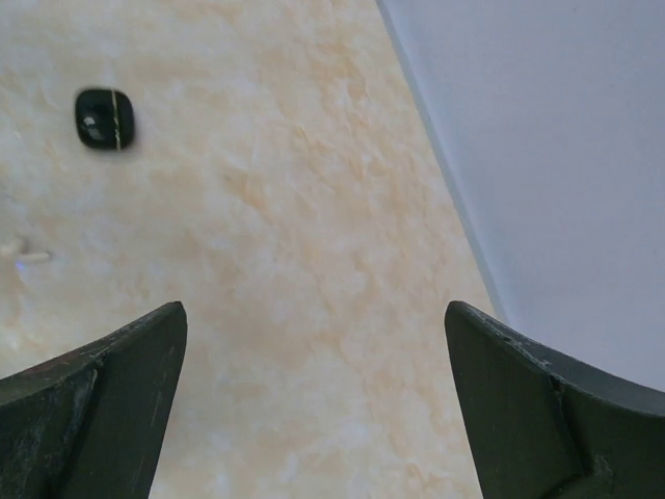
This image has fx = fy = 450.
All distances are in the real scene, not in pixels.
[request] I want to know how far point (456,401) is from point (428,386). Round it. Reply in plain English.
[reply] Taking depth into account, point (456,401) and point (428,386) are 4 cm apart.
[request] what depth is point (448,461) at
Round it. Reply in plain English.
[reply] Looking through the camera, point (448,461) is about 45 cm away.
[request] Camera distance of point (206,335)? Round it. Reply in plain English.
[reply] Point (206,335) sits 37 cm from the camera.
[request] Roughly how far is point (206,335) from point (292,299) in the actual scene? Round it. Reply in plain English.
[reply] Straight-line distance, point (206,335) to point (292,299): 8 cm.
